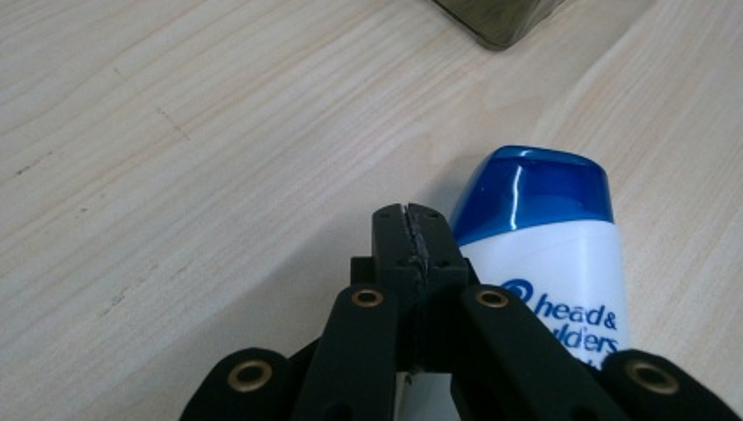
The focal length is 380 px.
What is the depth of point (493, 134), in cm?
15.6
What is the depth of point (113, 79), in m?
0.145
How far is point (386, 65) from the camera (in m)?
0.162
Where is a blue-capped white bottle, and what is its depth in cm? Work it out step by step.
Pixel: (533, 220)
Edge pixels: (475, 172), (623, 290)
Size in the image = √((623 - 475)² + (290 - 172)²) = 189 px
Real size ≈ 5.3 cm
Depth = focal length × real size / size in the image = 380 × 5.3 / 189 = 10.7 cm
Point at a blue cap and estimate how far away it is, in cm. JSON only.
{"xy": [535, 186], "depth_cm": 11.1}
